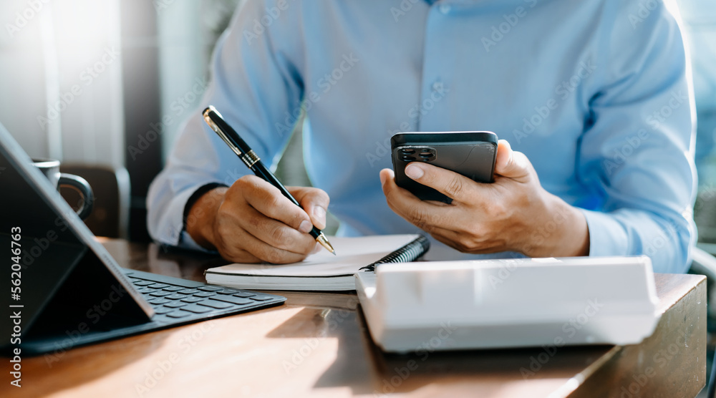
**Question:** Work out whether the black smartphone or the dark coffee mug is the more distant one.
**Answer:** dark coffee mug

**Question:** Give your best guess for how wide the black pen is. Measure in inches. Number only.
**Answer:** 0.4

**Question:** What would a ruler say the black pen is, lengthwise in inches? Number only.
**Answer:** 5.9

